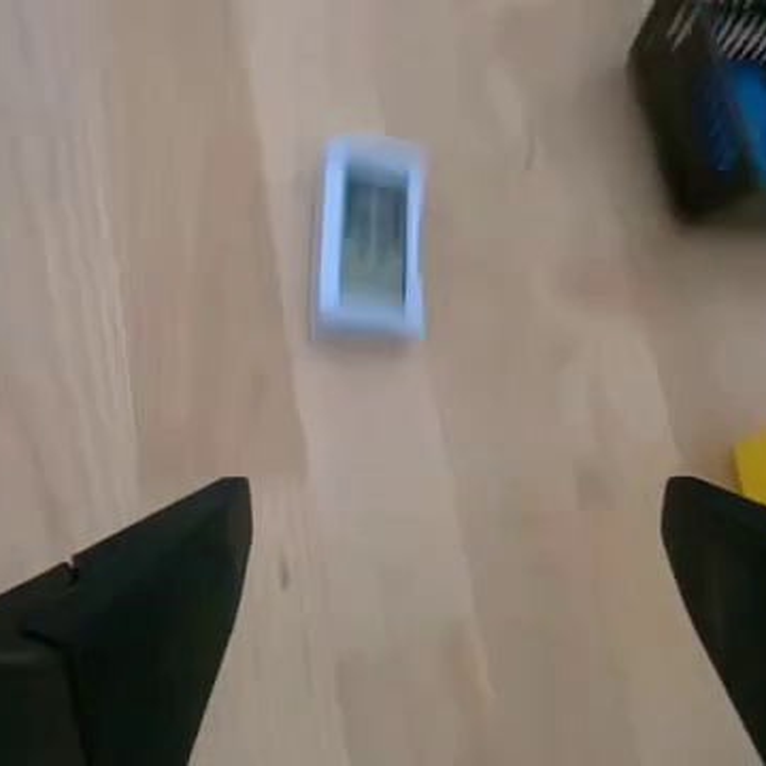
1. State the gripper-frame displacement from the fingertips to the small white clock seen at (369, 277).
1.7 centimeters to the left, 1.1 centimeters up, 12.0 centimeters forward
